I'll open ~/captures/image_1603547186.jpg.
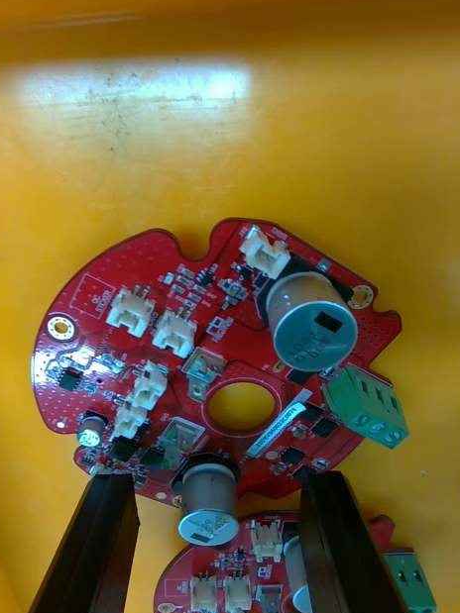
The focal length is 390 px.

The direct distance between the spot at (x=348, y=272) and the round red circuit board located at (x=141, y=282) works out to 1.8 inches.
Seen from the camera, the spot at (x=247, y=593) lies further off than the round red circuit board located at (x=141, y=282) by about 1.4 inches.
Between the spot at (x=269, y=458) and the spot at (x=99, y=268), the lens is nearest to the spot at (x=99, y=268).
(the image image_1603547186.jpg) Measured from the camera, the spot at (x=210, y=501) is 4.0 inches away.
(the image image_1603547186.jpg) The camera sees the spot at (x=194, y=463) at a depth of 4.3 inches.
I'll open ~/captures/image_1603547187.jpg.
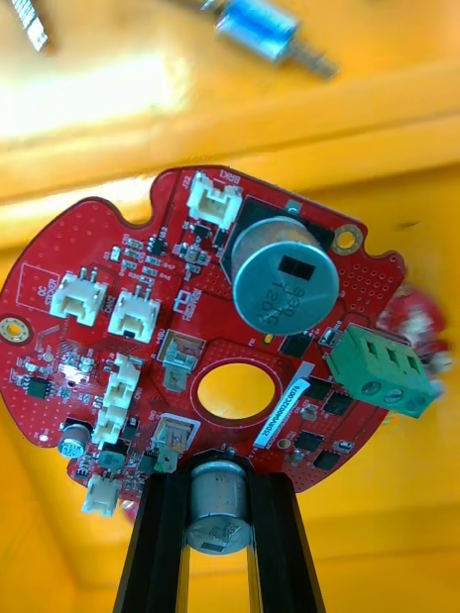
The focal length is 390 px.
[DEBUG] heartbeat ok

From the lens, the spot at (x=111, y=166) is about 5.1 inches away.
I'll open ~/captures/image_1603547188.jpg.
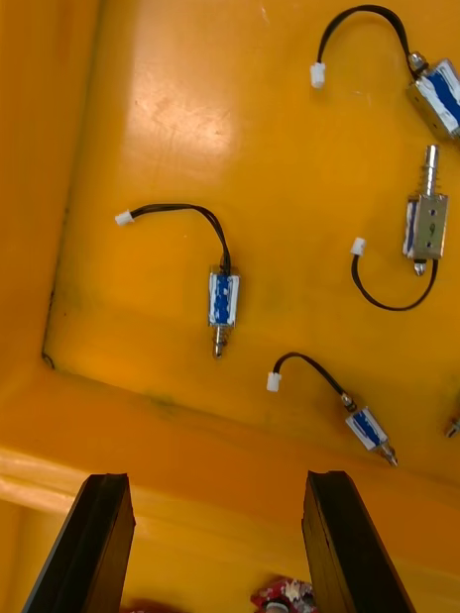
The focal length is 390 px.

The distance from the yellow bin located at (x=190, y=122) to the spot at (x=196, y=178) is 1.0 inches.
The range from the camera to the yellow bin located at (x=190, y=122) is 7.4 inches.
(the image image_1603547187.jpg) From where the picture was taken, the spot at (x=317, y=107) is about 4.8 inches away.
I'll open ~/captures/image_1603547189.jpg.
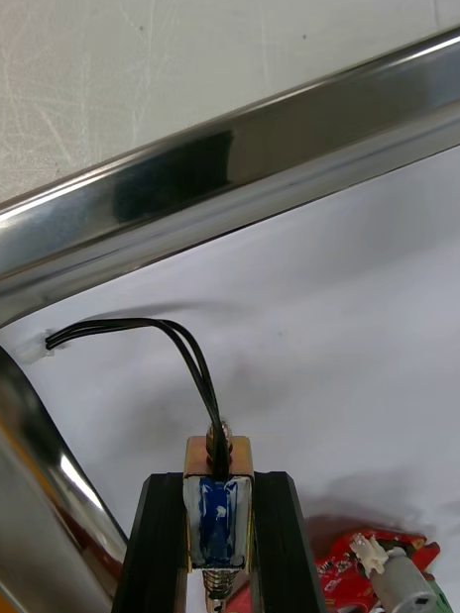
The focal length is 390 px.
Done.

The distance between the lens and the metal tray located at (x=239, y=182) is 2.8 inches.
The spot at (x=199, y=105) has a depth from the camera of 3.6 inches.
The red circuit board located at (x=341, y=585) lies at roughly 5.3 inches from the camera.
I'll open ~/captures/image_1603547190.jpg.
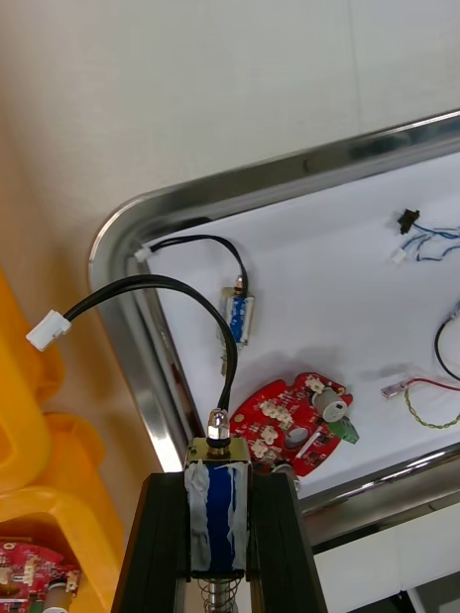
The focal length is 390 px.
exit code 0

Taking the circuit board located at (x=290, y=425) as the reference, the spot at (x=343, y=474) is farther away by 1.5 inches.
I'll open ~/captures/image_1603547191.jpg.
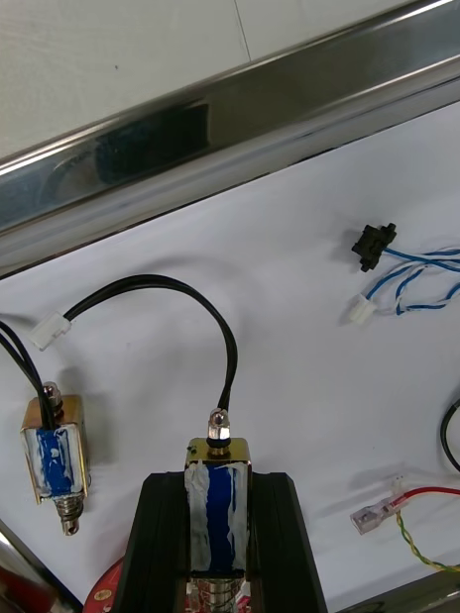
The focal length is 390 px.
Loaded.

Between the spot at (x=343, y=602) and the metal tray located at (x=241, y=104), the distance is 9.0 inches.
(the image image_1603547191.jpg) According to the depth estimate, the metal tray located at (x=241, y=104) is 2.8 inches from the camera.
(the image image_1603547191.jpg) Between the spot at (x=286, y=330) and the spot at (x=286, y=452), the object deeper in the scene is the spot at (x=286, y=452).
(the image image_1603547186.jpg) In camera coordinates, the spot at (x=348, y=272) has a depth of 3.4 inches.
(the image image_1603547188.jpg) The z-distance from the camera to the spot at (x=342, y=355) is 8.8 inches.
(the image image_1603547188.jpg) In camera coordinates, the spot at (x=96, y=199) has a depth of 7.9 inches.
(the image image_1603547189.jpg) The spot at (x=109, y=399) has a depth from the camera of 4.4 inches.
